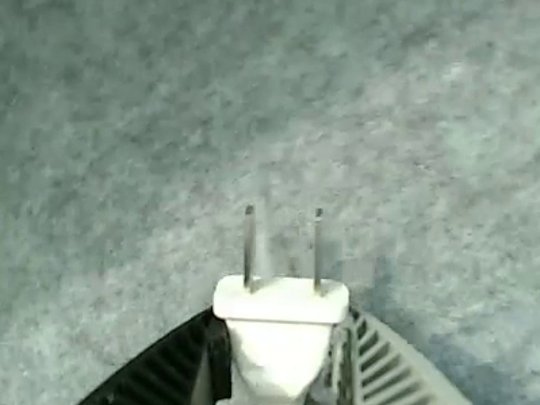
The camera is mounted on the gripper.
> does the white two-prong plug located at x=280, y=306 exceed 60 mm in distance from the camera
Yes.
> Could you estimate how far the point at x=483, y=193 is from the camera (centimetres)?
13.8 cm.
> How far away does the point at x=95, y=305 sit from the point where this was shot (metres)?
0.146 m.
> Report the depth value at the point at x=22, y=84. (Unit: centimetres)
14.9 cm.
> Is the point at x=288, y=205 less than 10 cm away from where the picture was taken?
No.
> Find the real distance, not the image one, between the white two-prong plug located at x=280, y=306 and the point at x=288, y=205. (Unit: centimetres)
3.2 cm.
